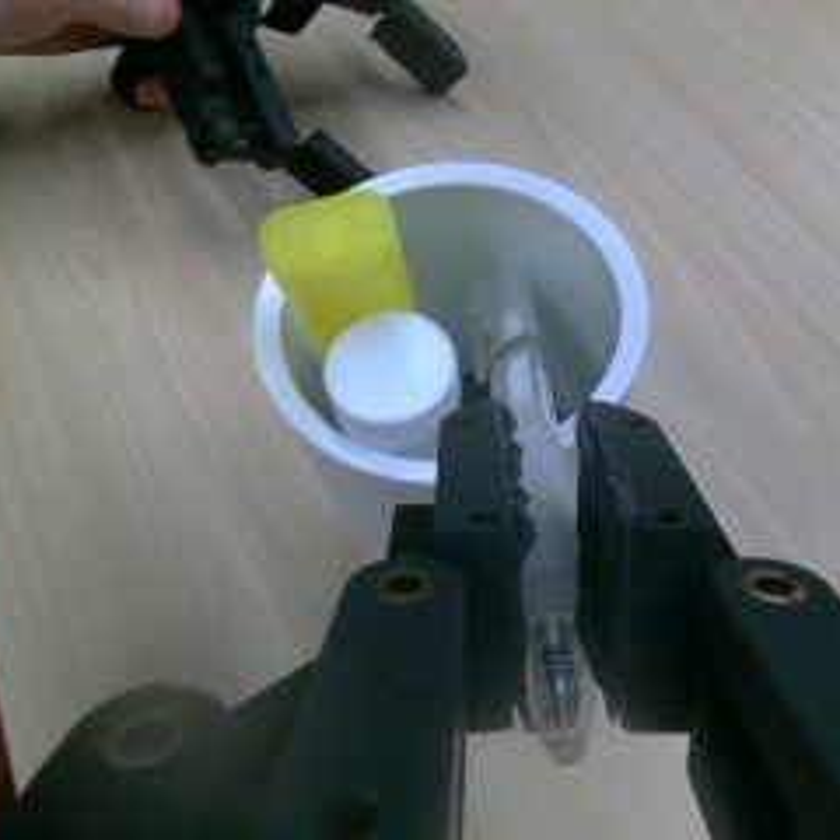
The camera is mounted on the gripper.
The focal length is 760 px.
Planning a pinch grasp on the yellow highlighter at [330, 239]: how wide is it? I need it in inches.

I'd estimate 0.9 in.

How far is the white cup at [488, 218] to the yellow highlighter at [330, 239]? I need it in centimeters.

My estimate is 6.8 cm.

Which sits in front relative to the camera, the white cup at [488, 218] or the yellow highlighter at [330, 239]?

The yellow highlighter is nearer.

